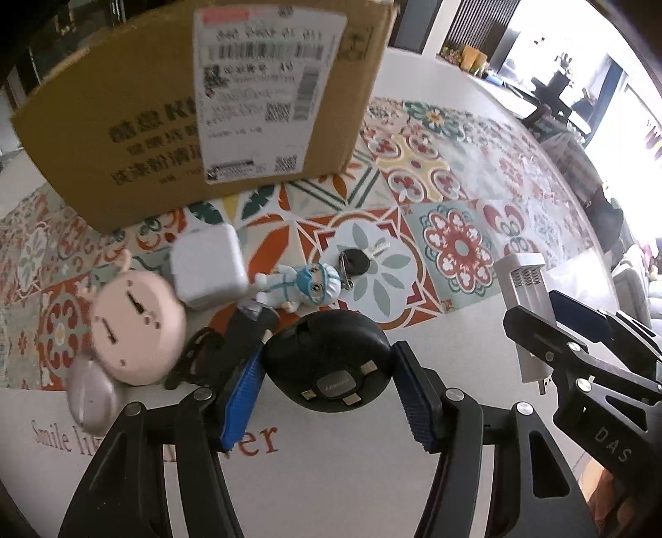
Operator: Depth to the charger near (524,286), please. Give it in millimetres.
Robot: It's roughly 121 mm from the lens.
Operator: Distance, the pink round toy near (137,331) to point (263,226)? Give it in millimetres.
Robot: roughly 115 mm
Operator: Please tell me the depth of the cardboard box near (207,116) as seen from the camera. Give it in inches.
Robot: It's about 4.3 in away.
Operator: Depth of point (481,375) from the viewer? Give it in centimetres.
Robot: About 16.4 cm.
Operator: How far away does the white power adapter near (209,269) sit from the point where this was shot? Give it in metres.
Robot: It's about 0.136 m away.
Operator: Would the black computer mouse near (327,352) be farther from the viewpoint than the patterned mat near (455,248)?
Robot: no
